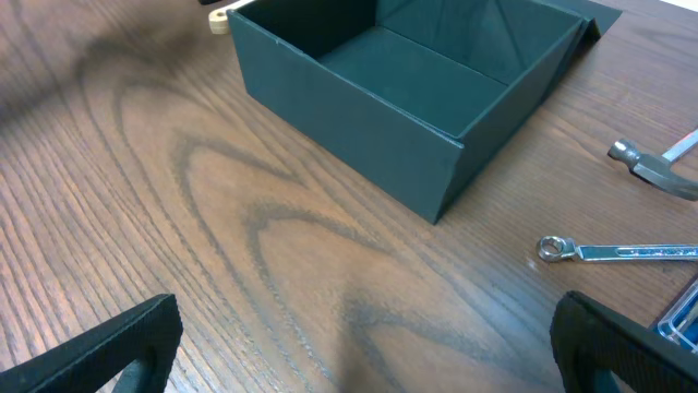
For this image, determine the depth of point (333, 124). Give it in inches. Answer in JSON.
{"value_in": 10.0}
What is the distance between the camera and point (188, 163) in inches? Answer in JSON.
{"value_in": 10.8}
From where this photo was taken, how far away is point (458, 326) in inches? Answer in JSON.
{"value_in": 8.1}
How far into the scene is point (146, 193), counting from the camera in inches? Answer in JSON.
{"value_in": 10.1}
